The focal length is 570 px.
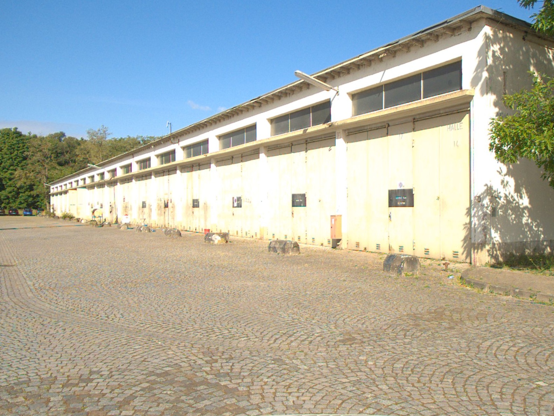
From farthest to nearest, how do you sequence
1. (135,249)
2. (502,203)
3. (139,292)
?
(135,249)
(502,203)
(139,292)

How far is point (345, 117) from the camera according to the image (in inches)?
711

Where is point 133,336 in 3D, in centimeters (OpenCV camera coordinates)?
(-179, 154, 719)

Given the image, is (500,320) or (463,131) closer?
(500,320)

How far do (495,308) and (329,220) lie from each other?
1099 centimetres

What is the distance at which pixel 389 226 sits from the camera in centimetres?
1631

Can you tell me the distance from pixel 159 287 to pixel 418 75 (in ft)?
28.9

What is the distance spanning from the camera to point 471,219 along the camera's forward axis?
13.4 meters

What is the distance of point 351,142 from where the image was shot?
17999 millimetres

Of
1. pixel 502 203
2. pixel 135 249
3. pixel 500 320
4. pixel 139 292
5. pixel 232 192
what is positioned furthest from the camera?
pixel 232 192

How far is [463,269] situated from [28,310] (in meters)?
9.00

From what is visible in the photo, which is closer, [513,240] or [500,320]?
[500,320]

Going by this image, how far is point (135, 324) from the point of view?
7.85 m

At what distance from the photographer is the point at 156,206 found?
39631mm

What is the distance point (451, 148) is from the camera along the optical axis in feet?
45.9

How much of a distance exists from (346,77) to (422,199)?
5044mm

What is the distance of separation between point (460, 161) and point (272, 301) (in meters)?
6.84

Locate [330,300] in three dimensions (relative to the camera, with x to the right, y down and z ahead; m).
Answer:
(0.89, 1.47, 9.37)

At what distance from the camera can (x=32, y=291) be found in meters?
11.5

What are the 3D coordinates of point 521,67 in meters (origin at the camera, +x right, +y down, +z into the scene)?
(5.86, -3.22, 13.30)

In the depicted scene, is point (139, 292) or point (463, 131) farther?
point (463, 131)

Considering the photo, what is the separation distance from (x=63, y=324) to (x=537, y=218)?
10.9m

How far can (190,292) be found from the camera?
10.4 metres
